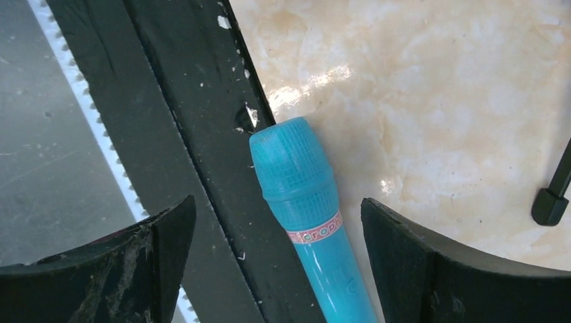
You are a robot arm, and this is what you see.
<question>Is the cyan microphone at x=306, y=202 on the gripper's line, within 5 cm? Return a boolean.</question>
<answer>True</answer>
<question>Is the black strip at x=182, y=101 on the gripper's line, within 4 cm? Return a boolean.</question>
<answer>False</answer>
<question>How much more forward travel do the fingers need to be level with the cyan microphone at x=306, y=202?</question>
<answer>0.3 in.</answer>
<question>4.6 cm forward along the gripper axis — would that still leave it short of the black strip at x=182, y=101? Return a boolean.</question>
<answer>True</answer>
